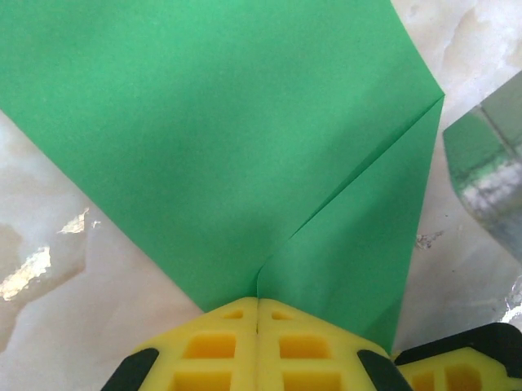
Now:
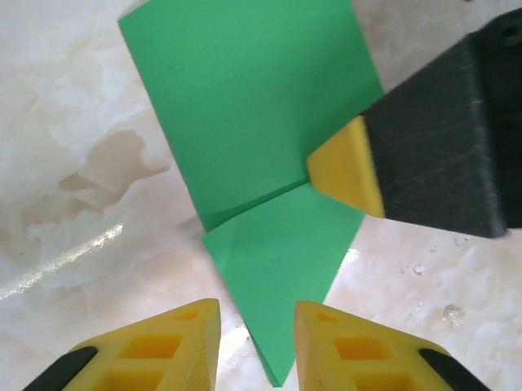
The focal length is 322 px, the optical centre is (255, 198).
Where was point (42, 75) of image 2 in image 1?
out of view
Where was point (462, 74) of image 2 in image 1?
moved
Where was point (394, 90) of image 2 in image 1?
moved
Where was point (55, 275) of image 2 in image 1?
out of view
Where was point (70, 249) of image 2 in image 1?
out of view
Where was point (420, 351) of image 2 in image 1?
on the gripper
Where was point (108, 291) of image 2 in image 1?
out of view
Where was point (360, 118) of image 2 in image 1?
moved
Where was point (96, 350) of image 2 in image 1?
on the gripper
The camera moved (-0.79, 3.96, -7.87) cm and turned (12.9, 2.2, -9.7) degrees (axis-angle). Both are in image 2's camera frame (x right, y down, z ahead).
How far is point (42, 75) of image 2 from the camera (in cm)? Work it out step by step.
Match in image 1: out of view, so can't triangulate
Depth ≈ 13.3 cm
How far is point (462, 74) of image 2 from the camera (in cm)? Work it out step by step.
Match in image 1: it moved, so can't triangulate
Depth ≈ 8.5 cm
